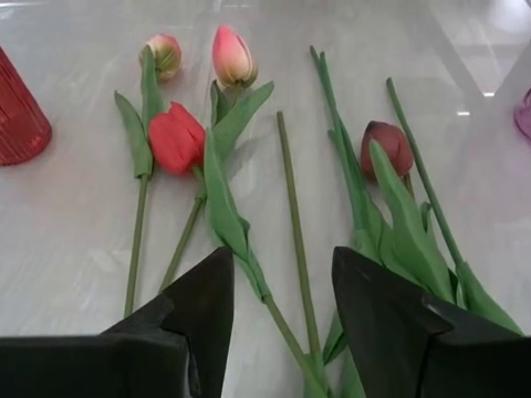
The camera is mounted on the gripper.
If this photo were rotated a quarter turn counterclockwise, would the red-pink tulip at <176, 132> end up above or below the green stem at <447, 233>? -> Below.
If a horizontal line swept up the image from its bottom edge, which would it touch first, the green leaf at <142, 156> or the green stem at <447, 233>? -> The green stem.
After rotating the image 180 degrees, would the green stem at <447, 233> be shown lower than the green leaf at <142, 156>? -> No.
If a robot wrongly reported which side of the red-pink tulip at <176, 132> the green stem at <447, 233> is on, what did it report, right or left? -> Left.
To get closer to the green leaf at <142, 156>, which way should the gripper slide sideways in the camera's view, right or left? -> Left.
